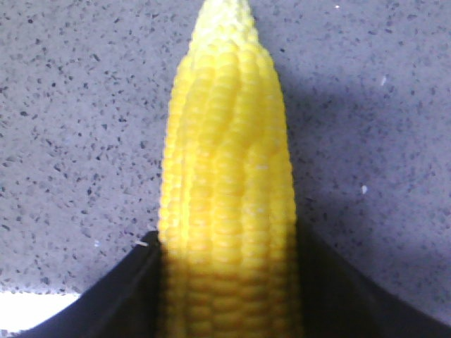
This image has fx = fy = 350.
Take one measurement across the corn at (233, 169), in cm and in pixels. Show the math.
Real size ≈ 4.1 cm
Endpoints: (163, 169), (291, 169)
Apparent size = 291 − 163 = 128 px
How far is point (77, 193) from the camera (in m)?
0.144
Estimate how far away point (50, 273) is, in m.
0.138
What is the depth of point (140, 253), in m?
0.096
